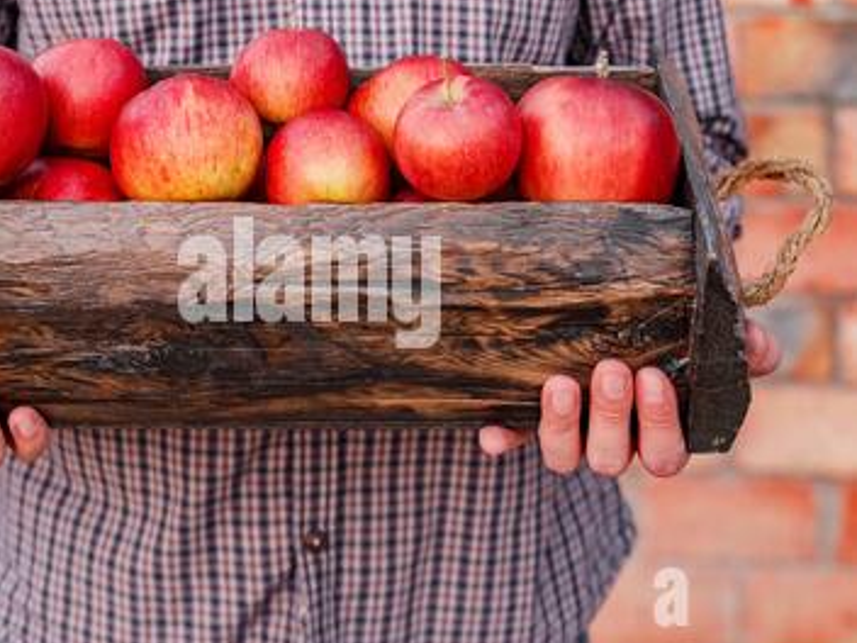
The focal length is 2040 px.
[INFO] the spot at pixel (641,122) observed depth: 96.2 centimeters.
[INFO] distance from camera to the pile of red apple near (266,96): 102.8 centimeters.
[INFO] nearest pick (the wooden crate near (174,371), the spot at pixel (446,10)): The wooden crate near (174,371).
